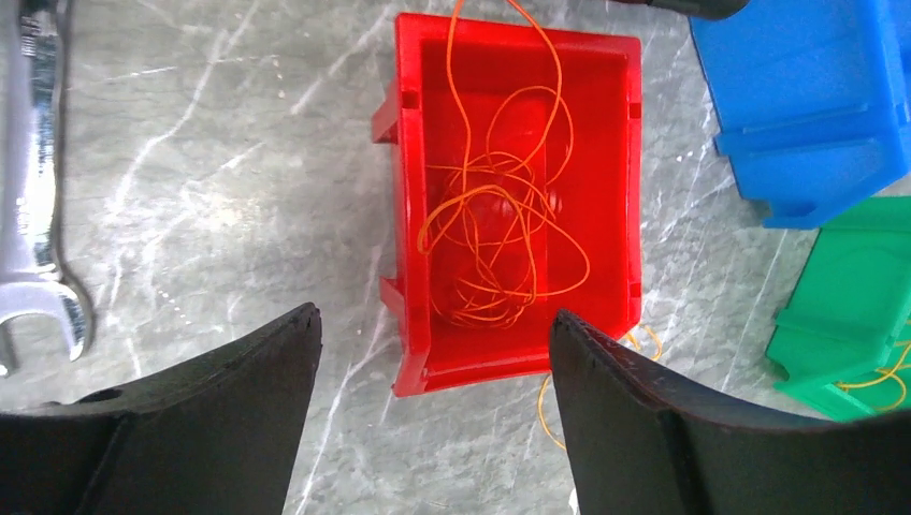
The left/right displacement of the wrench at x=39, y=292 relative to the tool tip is 188 mm left.
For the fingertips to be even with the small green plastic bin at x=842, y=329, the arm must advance 90 mm.
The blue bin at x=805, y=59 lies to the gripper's right.
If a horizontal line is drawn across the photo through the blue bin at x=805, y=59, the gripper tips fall below it.
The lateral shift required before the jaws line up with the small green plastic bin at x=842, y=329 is 282 mm right.
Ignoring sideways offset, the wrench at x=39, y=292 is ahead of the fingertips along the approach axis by 41 mm.
